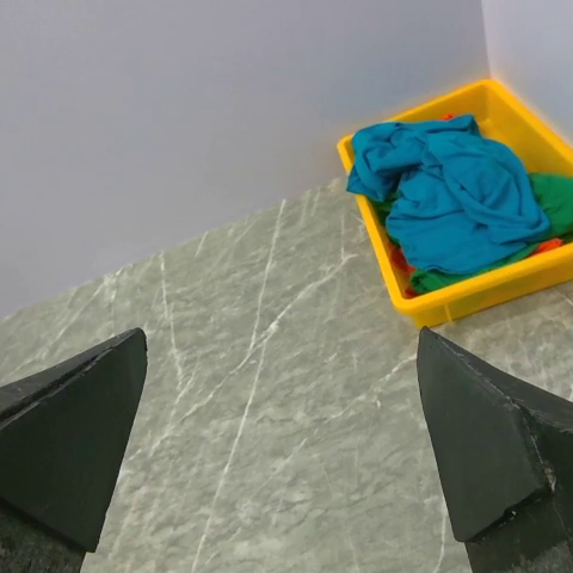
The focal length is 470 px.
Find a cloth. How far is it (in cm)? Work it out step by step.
Location: (466, 211)
Endpoints: (386, 216), (515, 155)
Size in pixels = √((515 − 386)² + (216 − 155)²) = 143 px
Physical size ≈ 16.5 cm
Distance = focal length × physical size / size in pixels = 470 × 16.5 / 143 = 54.2 cm
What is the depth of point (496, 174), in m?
0.528
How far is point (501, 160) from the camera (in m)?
0.545
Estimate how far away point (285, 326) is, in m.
0.607
